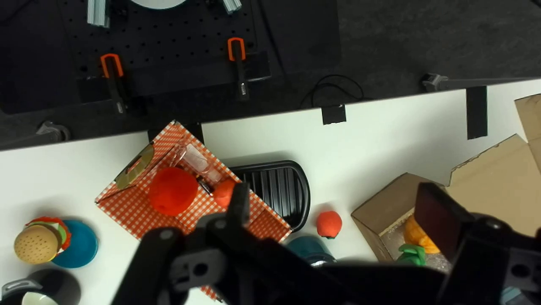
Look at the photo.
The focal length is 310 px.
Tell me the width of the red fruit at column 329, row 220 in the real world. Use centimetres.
5.0 centimetres.

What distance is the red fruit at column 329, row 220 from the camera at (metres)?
0.630 metres.

